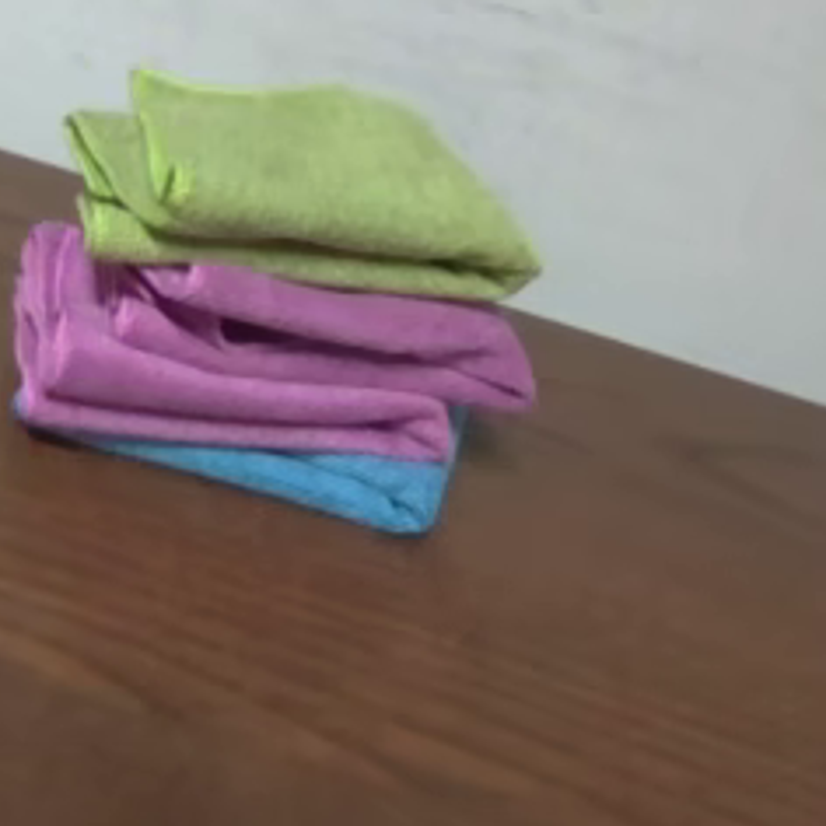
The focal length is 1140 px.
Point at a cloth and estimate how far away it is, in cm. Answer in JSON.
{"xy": [306, 187], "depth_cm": 38.6}
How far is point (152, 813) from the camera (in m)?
0.28
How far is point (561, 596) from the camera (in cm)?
41.5
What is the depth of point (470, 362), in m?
0.41
